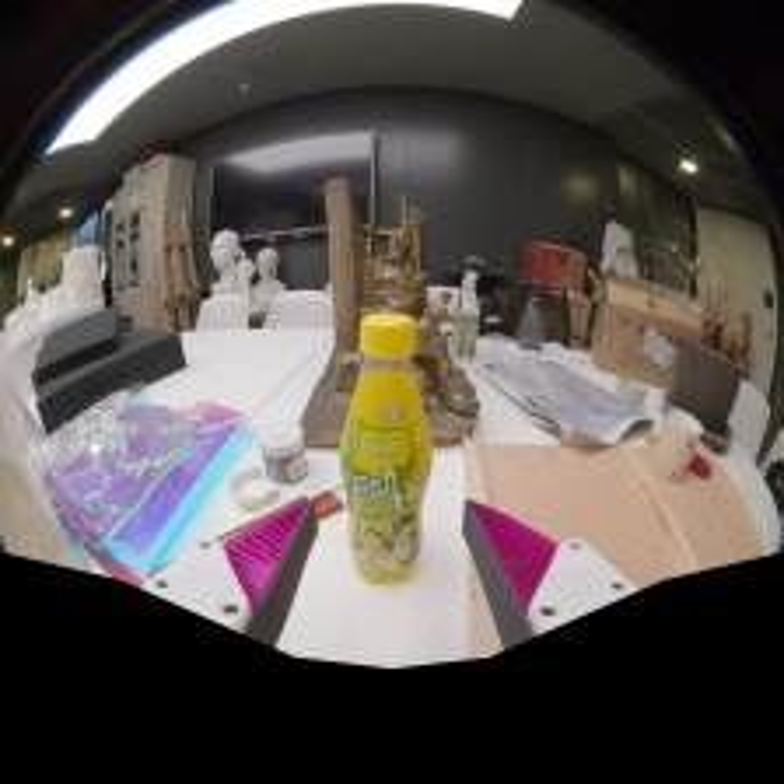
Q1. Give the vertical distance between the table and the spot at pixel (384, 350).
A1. around 210 millimetres

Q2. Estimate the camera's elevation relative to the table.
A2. around 260 millimetres

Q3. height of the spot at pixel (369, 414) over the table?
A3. around 173 millimetres

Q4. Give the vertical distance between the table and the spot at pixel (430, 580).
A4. around 0 millimetres

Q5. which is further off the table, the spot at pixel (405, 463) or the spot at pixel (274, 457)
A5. the spot at pixel (405, 463)

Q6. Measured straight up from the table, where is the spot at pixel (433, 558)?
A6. around 0 millimetres

